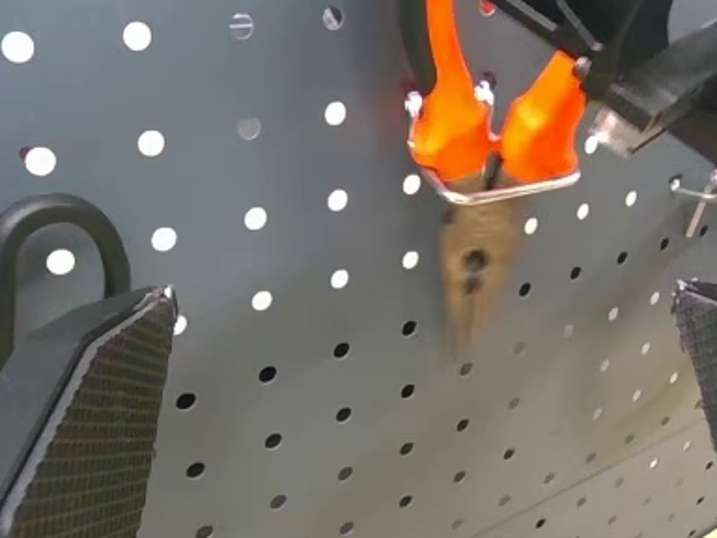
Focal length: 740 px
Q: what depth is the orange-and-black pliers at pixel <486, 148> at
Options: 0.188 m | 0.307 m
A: 0.188 m
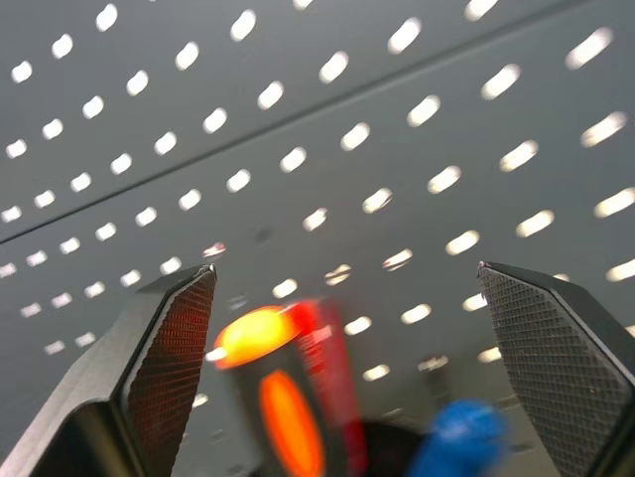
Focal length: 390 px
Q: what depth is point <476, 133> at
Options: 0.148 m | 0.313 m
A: 0.148 m
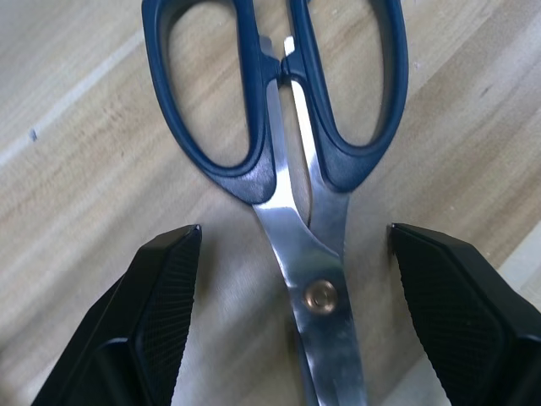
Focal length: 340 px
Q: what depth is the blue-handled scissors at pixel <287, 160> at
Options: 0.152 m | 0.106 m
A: 0.106 m
